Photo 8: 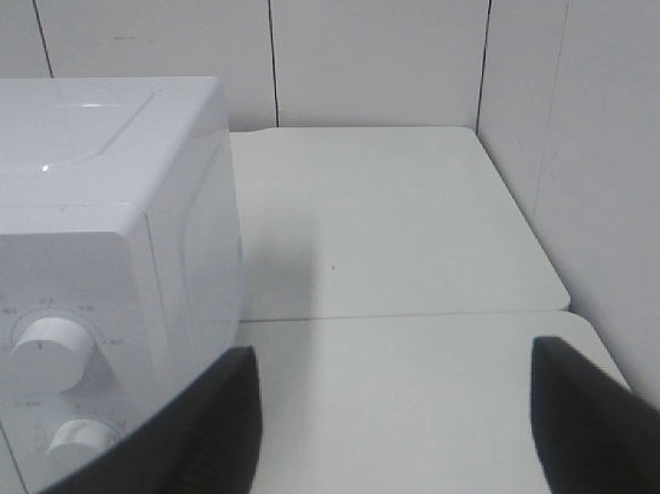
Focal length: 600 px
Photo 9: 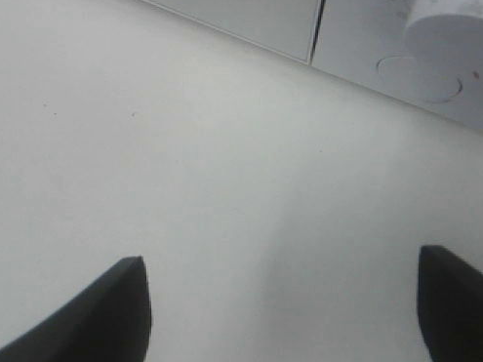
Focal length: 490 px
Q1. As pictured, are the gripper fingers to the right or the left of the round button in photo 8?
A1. right

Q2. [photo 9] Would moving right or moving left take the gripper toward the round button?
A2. right

